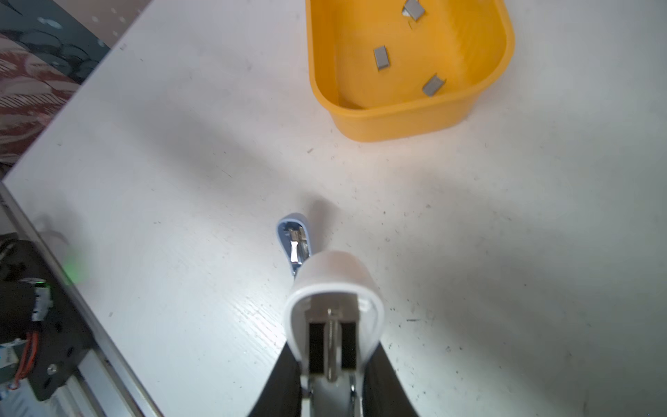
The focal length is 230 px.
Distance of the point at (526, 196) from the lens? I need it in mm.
The point at (526, 196) sits about 206mm away.
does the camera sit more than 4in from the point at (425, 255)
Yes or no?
Yes
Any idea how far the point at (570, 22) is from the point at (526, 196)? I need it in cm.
Roughly 19cm in a straight line.
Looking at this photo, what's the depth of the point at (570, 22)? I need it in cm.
It's roughly 24cm from the lens.
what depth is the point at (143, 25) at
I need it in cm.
Looks like 40cm.
